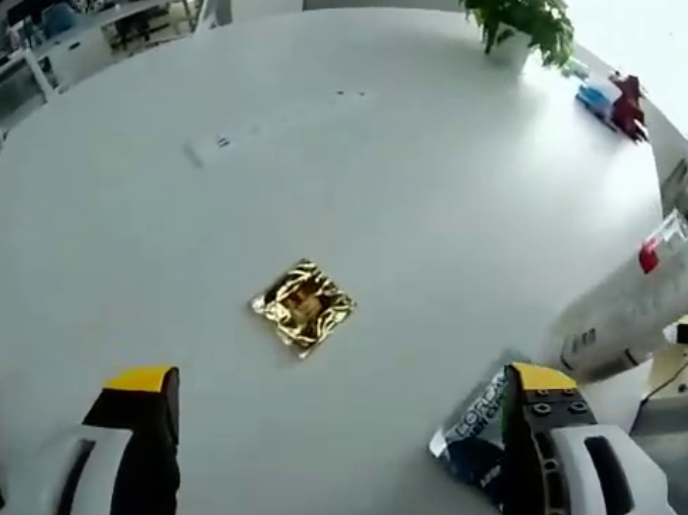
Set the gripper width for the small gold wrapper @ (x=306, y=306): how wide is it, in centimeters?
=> My estimate is 6.0 centimeters.
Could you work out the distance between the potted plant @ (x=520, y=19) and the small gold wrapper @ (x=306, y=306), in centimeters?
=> Estimated: 86.7 centimeters.
